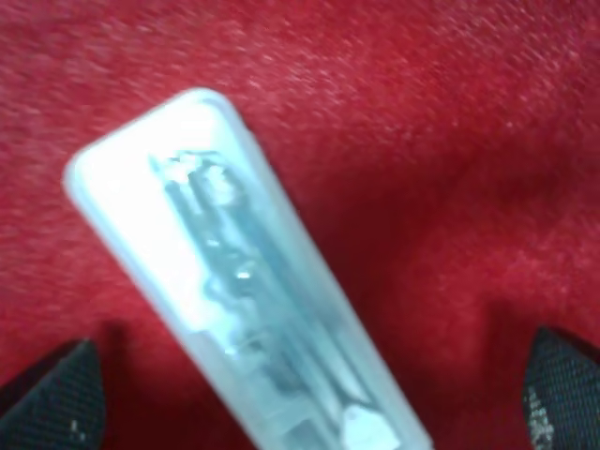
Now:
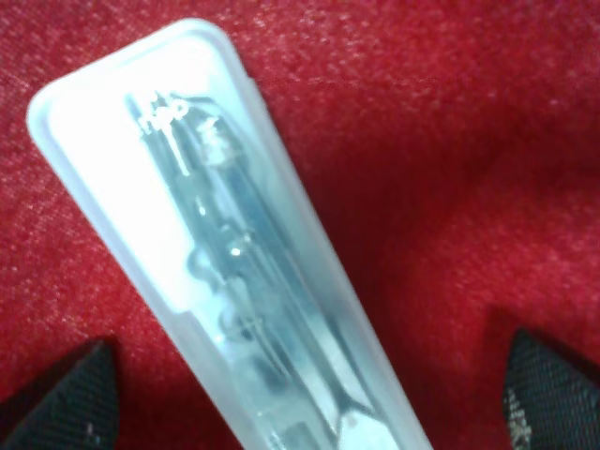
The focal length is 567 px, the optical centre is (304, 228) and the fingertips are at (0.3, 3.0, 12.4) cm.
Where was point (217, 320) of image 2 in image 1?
[229, 335]
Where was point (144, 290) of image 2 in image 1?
[163, 309]
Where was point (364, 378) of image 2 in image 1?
[362, 377]
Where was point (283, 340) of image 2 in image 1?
[288, 349]
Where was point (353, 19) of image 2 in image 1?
[333, 73]
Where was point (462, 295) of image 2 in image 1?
[444, 297]
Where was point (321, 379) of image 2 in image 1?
[323, 380]
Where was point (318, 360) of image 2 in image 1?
[320, 364]
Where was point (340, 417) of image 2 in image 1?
[342, 412]
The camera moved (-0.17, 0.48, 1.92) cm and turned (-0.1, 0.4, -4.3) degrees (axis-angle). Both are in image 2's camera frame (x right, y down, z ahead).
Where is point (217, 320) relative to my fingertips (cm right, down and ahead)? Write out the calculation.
Same point in image 1: (229, 335)
Lens distortion: small
Corrected for the turn = (229, 335) rotated by (0.1, -0.4, 4.3) degrees = (217, 328)
Shift in y = 328 − 320 = 8 px, too small to triangulate
Depth by eye ≈ 11.3 cm
Right of the camera = (x − centre x) × depth ÷ focal length = (217 − 304) × 11.3 ÷ 567 = -1.7 cm
Down from the camera = (y − centre y) × depth ÷ focal length = (320 − 228) × 11.3 ÷ 567 = 1.8 cm
Offset = (right, down, depth) − fingertips = (-1.7, 1.8, 11.3) − (0.3, 3.0, 12.4) = (-2.0, -1.2, -1.1) cm
Would the fingertips close on that exact spot? maybe
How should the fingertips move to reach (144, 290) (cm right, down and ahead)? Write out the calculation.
Same point in image 1: (163, 309)
Lens distortion: small
Corrected for the turn = (163, 309) rotated by (0.1, -0.4, 4.3) degrees = (153, 297)
Shift in x = 153 − 144 = 9 px, too small to triangulate
Depth by eye ≈ 11.3 cm
Right of the camera = (x − centre x) × depth ÷ focal length = (144 − 304) × 11.3 ÷ 567 = -3.2 cm
Down from the camera = (y − centre y) × depth ÷ focal length = (290 − 228) × 11.3 ÷ 567 = 1.2 cm
Offset = (right, down, depth) − fingertips = (-3.2, 1.2, 11.3) − (0.3, 3.0, 12.4) = (-3.5, -1.8, -1.1) cm
Would the fingertips close on that exact spot? no
